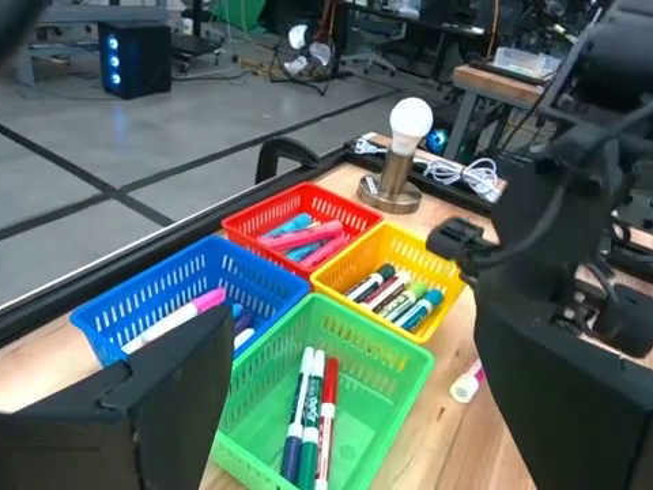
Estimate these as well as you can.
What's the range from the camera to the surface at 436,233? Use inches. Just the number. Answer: 15.6
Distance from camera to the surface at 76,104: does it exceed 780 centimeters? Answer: no
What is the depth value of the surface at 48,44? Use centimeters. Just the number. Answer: 332.1
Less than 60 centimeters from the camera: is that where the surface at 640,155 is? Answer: yes
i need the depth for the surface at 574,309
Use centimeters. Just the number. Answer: 32.4
